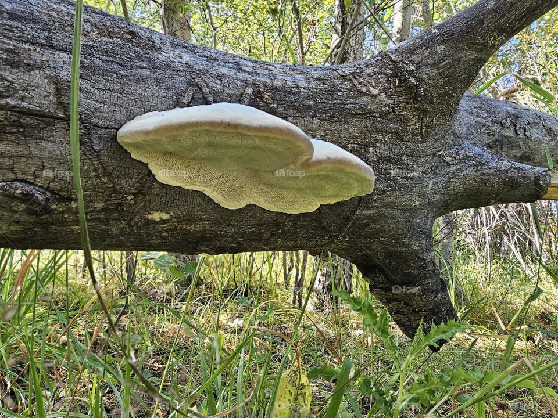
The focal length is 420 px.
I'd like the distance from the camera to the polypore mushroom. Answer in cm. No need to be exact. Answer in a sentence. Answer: That's 36 cm.
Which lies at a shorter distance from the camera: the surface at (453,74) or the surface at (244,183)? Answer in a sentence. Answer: The surface at (244,183) is in front.
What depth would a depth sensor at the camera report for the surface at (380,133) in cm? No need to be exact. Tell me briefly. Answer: Maybe 47 cm.
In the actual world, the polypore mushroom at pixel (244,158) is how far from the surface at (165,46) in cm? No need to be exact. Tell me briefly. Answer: Approximately 15 cm.
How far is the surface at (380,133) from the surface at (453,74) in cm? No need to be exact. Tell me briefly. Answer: Best guess: 11 cm.
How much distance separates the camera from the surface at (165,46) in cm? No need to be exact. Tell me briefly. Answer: Roughly 41 cm.
